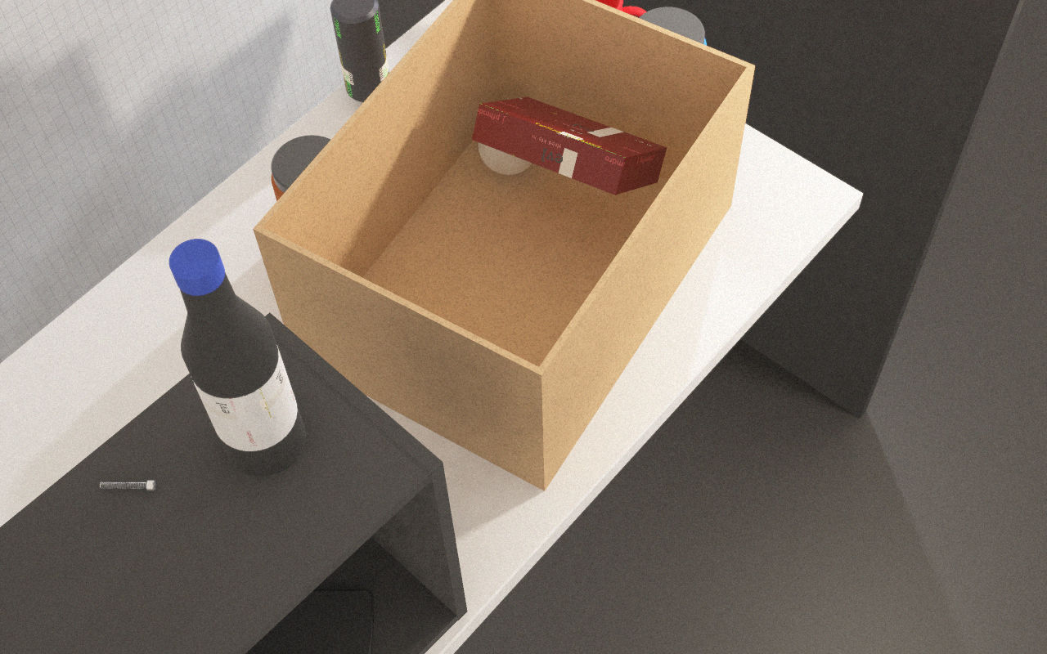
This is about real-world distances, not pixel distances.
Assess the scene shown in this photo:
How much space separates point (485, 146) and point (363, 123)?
211 millimetres

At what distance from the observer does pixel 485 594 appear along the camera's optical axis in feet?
4.118

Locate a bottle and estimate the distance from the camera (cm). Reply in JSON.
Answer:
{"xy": [235, 365], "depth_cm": 86.8}

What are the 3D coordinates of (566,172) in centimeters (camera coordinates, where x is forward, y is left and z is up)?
(134.1, -4.2, 15.3)

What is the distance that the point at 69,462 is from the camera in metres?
1.340

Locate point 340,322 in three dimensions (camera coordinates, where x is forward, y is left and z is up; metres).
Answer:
(1.267, 0.170, 0.004)

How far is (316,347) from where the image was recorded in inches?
53.01

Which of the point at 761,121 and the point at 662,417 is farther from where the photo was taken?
the point at 761,121

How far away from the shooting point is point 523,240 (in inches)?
57.78

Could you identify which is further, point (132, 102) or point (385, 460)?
point (132, 102)

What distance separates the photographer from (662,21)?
4.803 ft

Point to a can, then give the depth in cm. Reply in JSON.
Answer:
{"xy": [360, 45], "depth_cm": 150.1}

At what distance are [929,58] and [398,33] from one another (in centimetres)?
144.0

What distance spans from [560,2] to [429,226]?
280 millimetres

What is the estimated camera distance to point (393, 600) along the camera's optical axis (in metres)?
1.242

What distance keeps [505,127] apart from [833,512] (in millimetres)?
1147

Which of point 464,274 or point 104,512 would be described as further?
point 464,274

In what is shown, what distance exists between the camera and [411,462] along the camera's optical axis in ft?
3.258

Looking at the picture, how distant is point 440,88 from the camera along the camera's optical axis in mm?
1412
